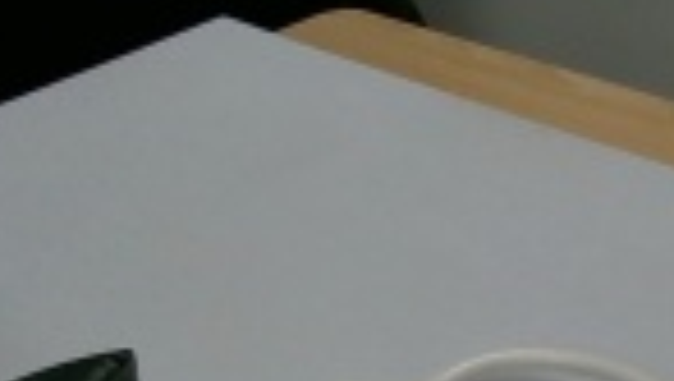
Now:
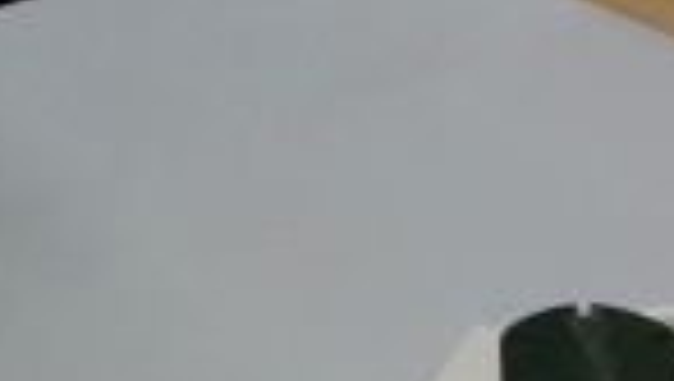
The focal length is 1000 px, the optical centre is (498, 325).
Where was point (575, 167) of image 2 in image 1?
[426, 239]
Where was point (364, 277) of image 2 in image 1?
[249, 353]
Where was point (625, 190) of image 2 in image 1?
[469, 254]
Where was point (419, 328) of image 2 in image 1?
out of view
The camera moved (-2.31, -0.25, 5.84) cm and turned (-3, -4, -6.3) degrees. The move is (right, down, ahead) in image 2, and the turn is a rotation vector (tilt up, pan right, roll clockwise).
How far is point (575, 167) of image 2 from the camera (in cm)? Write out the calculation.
Same point in image 1: (426, 239)
Lens distortion: small
Corrected for the turn = (426, 239) rotated by (3, 4, 6.3) degrees = (508, 183)
Parallax in x = 508 - 575 = -67 px
Pixels from centre = 508 - 498 = 10 px
Depth = (focal length × move right - pixels from centre × move ahead) / parallax = (1000 × (-2.31) - 10 × 5.84) / (-67) = (-2310 - 58.4) / (-67) = -2368.4 / (-67) = 35.3 cm
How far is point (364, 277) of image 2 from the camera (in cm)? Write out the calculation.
Same point in image 1: (249, 353)
Lens distortion: small
Corrected for the turn = (249, 353) rotated by (3, 4, 6.3) degrees = (323, 277)
Parallax in x = 323 - 364 = -41 px
Pixels from centre = 323 - 498 = -175 px
Depth = (focal length × move right - pixels from centre × move ahead) / parallax = (1000 × (-2.31) - (-175) × 5.84) / (-41) = (-2310 - (-1022)) / (-41) = -1288 / (-41) = 31.4 cm
